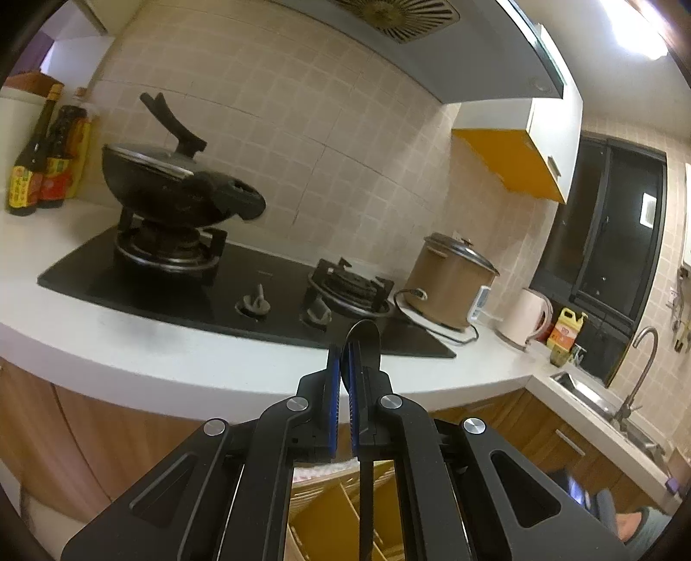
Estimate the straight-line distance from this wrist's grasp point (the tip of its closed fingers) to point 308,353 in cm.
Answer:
20.6

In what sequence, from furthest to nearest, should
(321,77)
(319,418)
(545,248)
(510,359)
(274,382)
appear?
(545,248)
(510,359)
(321,77)
(274,382)
(319,418)

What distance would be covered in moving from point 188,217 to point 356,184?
59.9cm

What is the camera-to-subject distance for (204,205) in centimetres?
33.1

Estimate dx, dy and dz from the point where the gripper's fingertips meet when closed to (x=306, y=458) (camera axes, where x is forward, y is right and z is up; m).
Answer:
(-0.065, -0.011, -0.015)

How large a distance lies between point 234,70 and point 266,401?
2.638 feet

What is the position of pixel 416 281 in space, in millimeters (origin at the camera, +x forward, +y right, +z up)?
(799, 220, 16)

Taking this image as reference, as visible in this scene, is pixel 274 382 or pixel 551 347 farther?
pixel 551 347

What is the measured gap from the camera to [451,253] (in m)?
0.712

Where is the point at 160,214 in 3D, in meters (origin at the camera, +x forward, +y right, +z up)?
(0.314, -0.273, 0.107)

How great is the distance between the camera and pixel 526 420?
2.027 ft

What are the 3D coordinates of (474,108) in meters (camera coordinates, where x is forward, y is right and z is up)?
(0.783, 0.512, 0.703)

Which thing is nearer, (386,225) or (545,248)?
(386,225)

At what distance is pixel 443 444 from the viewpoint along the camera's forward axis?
66 millimetres

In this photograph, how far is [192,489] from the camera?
4.1cm

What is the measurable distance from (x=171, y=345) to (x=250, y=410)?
102mm

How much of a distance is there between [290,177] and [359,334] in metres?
0.708

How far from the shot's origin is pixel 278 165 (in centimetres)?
69.4

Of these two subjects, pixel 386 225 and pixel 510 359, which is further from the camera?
pixel 386 225

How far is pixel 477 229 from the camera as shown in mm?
1149

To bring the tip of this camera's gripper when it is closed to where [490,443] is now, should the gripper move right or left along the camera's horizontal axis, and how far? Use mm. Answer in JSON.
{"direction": "right", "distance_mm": 41}

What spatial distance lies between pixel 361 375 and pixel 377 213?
855 mm

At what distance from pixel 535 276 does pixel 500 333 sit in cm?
53.7

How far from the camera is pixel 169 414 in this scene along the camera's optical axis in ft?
0.627

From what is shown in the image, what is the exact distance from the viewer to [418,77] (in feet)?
2.331

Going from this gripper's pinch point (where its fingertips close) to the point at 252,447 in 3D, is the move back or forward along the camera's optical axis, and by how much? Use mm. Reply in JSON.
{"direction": "back", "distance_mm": 73}

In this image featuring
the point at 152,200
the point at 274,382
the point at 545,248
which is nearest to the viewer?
the point at 274,382
